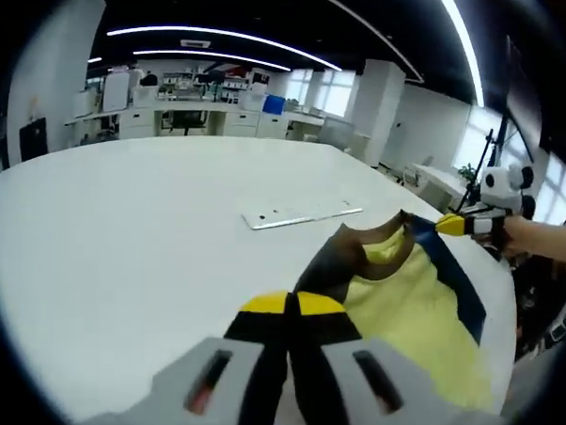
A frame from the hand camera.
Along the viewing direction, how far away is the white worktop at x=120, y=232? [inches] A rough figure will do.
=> About 9 inches.
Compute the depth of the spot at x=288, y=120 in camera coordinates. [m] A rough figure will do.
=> About 2.29 metres.
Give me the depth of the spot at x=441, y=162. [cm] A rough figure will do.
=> About 346 centimetres.
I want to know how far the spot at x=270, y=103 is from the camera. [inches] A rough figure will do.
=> About 89 inches.
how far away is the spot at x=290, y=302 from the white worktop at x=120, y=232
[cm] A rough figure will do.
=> About 28 centimetres.
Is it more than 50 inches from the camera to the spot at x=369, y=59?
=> Yes.
